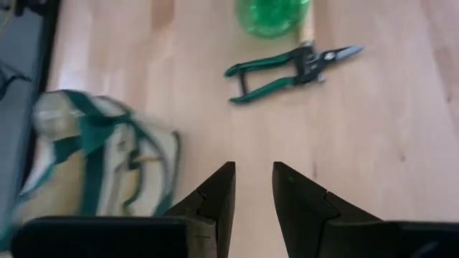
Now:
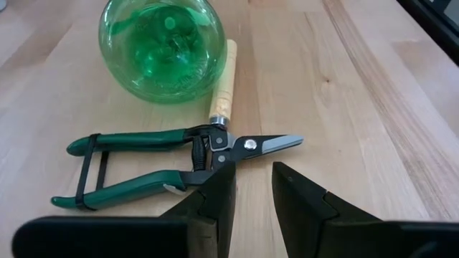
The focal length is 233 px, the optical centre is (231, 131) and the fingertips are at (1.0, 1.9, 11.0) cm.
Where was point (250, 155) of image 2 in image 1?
[330, 62]
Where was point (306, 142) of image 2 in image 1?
[366, 48]
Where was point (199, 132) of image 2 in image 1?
[296, 53]
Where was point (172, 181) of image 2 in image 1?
[287, 83]
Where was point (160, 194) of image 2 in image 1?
[282, 90]
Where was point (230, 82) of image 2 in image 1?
[311, 14]
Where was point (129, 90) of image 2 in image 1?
[249, 32]
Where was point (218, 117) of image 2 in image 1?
[306, 41]
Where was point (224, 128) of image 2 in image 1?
[311, 48]
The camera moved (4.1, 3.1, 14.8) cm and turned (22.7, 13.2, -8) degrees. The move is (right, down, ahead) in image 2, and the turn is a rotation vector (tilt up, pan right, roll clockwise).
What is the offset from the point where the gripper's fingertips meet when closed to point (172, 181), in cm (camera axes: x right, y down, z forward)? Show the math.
Match in image 1: (287, 83)
Lens distortion: small
With the camera's turn undone = (287, 83) rotated by (-22.7, -13.2, 8) degrees = (231, 181)
Shift in x = 231 - 172 = 59 px
Pixels from centre = 231 - 231 = 0 px
Depth = (focal length * move right - pixels from centre * move ahead) / shift = (233 * 4.1 - 0 * 14.8) / 59 = (955.3 - 0) / 59 = 955.3 / 59 = 16.2 cm
Right of the camera = (x - centre x) * depth / focal length = (172 - 231) * 16.2 / 233 = -4.1 cm
Down from the camera = (y - centre y) * depth / focal length = (181 - 131) * 16.2 / 233 = 3.5 cm
Offset = (right, down, depth) - fingertips = (-4.1, 3.5, 16.2) - (1.0, 1.9, 11.0) = (-5.1, 1.6, 5.2) cm
Between the fingers? no
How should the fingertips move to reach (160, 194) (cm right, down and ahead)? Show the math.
Match in image 1: (282, 90)
Lens distortion: small
With the camera's turn undone = (282, 90) rotated by (-22.7, -13.2, 8) degrees = (226, 187)
Shift in x = 226 - 160 = 66 px
Pixels from centre = 226 - 231 = -5 px
Depth = (focal length * move right - pixels from centre * move ahead) / shift = (233 * 4.1 - (-5) * 14.8) / 66 = (955.3 - (-74)) / 66 = 1029.3 / 66 = 15.6 cm
Right of the camera = (x - centre x) * depth / focal length = (160 - 231) * 15.6 / 233 = -4.8 cm
Down from the camera = (y - centre y) * depth / focal length = (194 - 131) * 15.6 / 233 = 4.2 cm
Offset = (right, down, depth) - fingertips = (-4.8, 4.2, 15.6) - (1.0, 1.9, 11.0) = (-5.8, 2.3, 4.6) cm
Between the fingers? no
